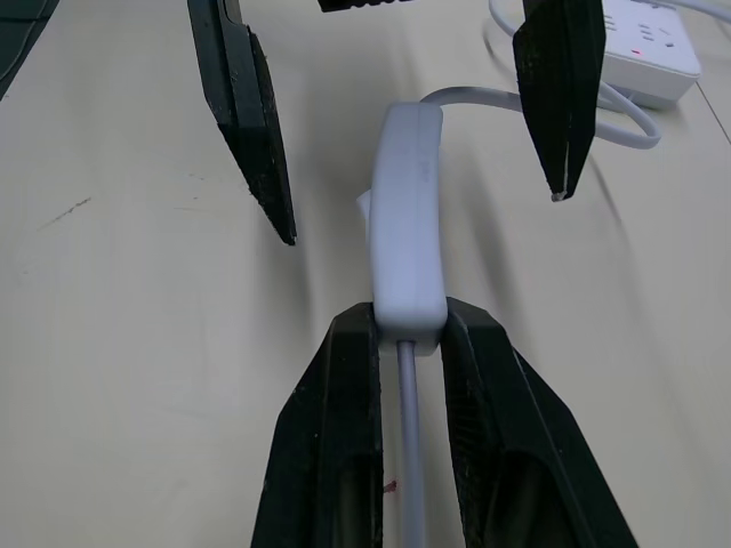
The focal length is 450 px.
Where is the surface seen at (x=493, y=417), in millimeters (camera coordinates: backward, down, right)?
(-63, 20, 19)

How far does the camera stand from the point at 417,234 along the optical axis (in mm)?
92

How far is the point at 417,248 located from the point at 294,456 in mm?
47

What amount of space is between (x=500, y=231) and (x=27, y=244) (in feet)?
0.651

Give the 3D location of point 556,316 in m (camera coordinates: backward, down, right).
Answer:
(-0.196, 0.019, 0.086)

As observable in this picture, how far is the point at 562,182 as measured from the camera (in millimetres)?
117

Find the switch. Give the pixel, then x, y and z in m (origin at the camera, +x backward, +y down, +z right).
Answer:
(408, 227), at (-0.093, -0.009, 0.010)

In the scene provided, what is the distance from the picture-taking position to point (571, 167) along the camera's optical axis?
11.4 cm

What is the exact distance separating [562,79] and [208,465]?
0.492 ft

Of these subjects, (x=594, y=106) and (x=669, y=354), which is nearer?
(x=594, y=106)

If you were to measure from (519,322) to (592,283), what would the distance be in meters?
0.048

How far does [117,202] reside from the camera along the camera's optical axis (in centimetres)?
18.5

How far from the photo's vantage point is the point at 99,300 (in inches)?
6.43

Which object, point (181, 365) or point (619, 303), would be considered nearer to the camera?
point (181, 365)

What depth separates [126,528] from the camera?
0.130 meters

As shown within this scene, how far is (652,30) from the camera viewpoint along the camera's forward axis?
274 millimetres

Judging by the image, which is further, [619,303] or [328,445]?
[619,303]

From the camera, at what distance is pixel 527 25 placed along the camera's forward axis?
0.390ft
